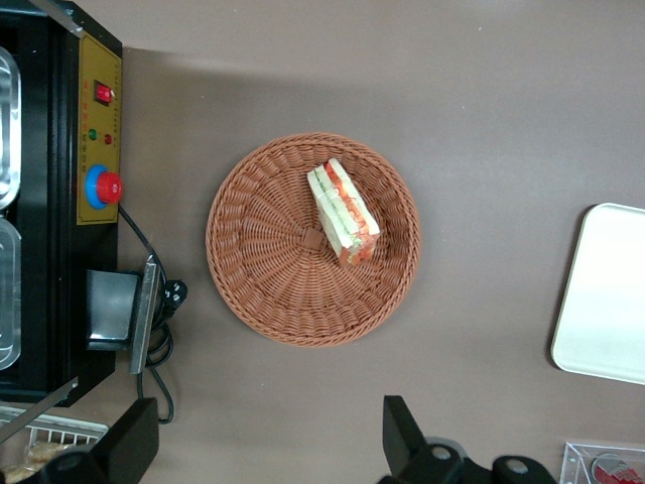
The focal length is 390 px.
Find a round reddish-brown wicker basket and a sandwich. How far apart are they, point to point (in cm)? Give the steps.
Round reddish-brown wicker basket: at (261, 262), depth ≈ 56.9 cm
Sandwich: at (343, 211), depth ≈ 49.0 cm
Gap across the image ≈ 13.3 cm
Depth gap = 56.9 − 49.0 = 7.9 cm
Straight-line distance = √(gap across the image² + depth gap²) = √(13.3² + 7.9²) = 15.5 cm
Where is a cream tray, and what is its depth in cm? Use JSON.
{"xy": [609, 303], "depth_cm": 59.9}
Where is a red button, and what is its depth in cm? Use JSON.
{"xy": [102, 187], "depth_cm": 48.8}
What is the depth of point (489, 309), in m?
0.60
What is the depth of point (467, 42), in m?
0.57
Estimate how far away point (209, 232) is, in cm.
53.1
